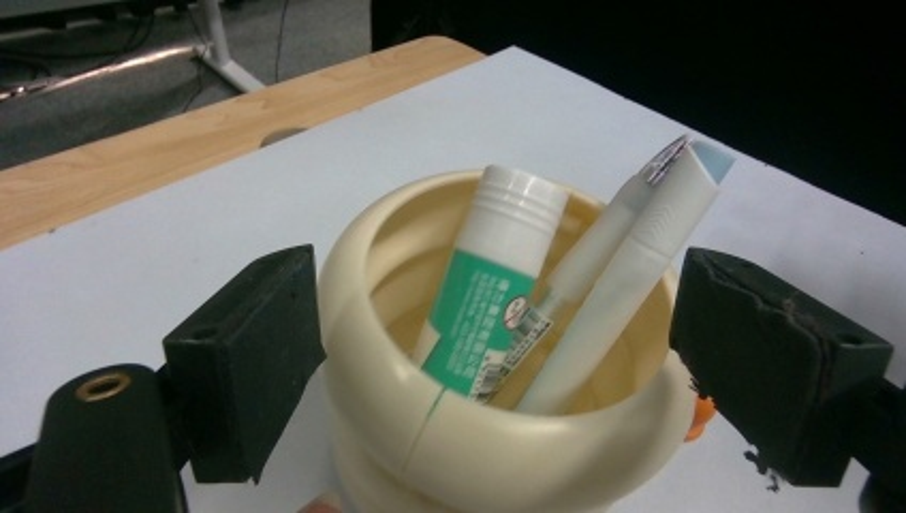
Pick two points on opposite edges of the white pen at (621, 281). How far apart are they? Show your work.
Physical size ≈ 1.2 cm
Opposite edges: (605, 270), (644, 297)
Size in pixels = sqrt((644 - 605)^2 + (297 - 270)^2) = 47 px
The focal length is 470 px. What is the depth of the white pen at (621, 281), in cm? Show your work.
Depth = focal length * physical size / size in pixels = 470 * 1.2 / 47 = 12.0 cm
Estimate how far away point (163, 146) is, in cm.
31.8
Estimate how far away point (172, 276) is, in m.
0.22
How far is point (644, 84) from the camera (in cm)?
68.5
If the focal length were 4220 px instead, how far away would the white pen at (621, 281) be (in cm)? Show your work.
Depth = focal length * physical size / size in pixels = 4220 * 1.2 / 47 = 107.7 cm
